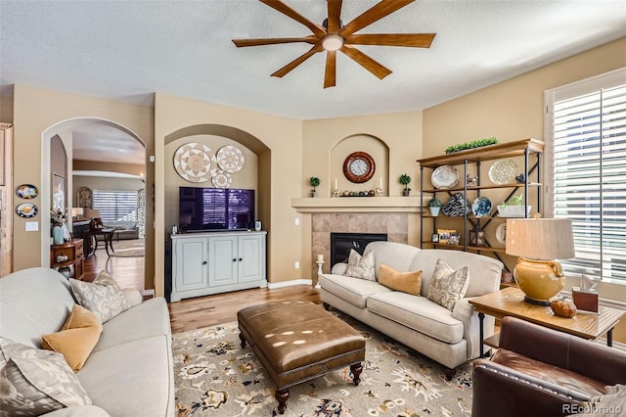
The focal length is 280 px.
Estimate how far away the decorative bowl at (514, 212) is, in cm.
310.9
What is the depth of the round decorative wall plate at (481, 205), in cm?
356.8
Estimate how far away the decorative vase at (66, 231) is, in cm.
446.5
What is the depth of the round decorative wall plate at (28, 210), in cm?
354.3
